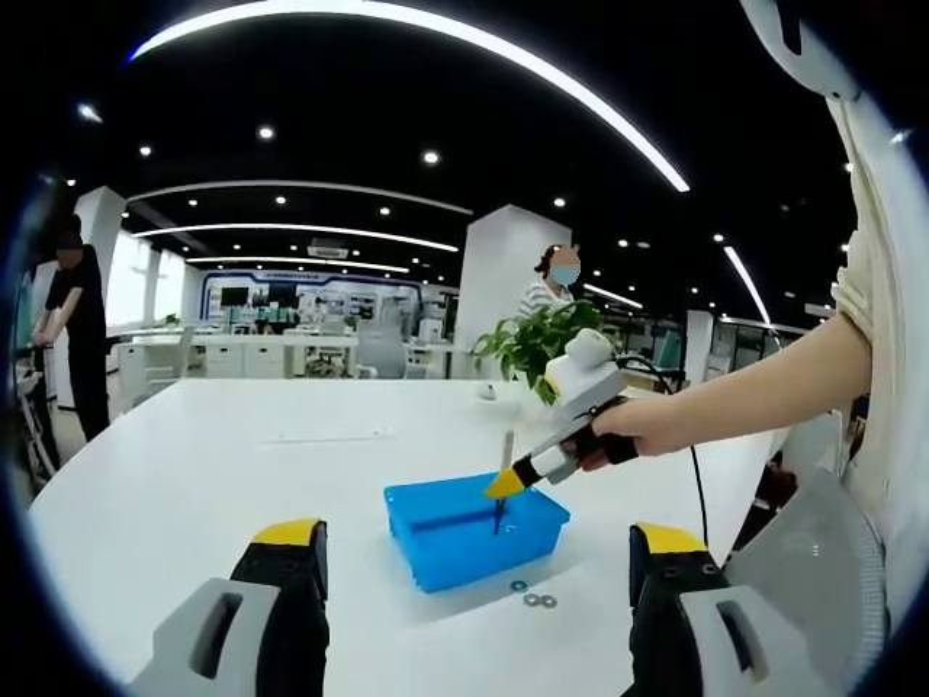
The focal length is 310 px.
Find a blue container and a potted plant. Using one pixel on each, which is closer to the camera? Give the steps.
Blue container: pixel (440, 519), depth ≈ 33.3 cm
Potted plant: pixel (524, 344), depth ≈ 78.4 cm
Compare the depths: 33.3 < 78.4
Answer: blue container
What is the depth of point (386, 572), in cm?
23.9
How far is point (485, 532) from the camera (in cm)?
32.3
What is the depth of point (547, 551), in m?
0.29
